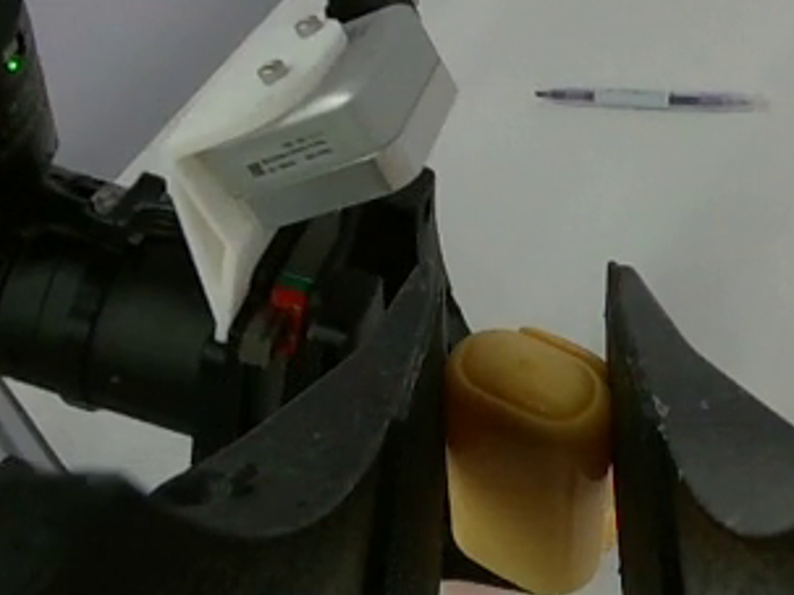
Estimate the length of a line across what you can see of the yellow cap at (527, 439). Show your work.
Actual span ≈ 3.4 cm
Endpoints: (523, 327), (534, 592)
Span in pixels = √((534 − 523)² + (592 − 327)²) = 265 px
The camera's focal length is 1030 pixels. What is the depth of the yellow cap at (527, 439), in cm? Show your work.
Distance = focal length × actual span ÷ span in pixels = 1030 × 3.4 ÷ 265 = 13.2 cm
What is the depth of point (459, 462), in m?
0.127
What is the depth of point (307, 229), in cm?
24.2
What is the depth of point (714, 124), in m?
0.542
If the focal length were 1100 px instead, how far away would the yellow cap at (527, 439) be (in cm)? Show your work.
Distance = focal length × actual span ÷ span in pixels = 1100 × 3.4 ÷ 265 = 14.1 cm
